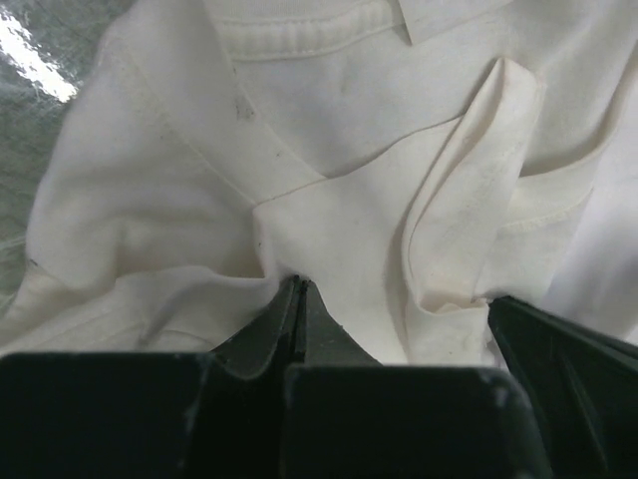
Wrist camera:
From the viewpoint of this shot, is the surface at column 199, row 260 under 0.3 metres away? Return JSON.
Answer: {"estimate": true}
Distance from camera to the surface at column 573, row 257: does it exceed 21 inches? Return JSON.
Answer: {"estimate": false}
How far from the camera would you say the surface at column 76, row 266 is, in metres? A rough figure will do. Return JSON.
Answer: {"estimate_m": 0.11}
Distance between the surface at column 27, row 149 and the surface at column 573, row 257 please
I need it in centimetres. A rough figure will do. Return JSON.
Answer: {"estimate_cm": 25}
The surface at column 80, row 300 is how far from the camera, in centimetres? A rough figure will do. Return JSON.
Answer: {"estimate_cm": 12}
